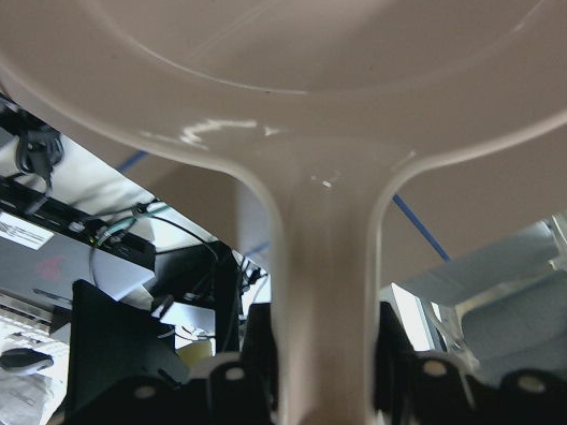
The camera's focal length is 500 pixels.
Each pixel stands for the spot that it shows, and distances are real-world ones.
Give an estimate of the distance between the point at (456, 303) and the point at (395, 8).
Answer:
179cm
Estimate depth: the point at (247, 35).
Answer:
18cm
ok so the point at (456, 160) and the point at (360, 104), which one is further away from the camera in this shot
Answer:
the point at (360, 104)
Which has the larger depth value, the point at (26, 242) or the point at (456, 303)?
Answer:
the point at (456, 303)
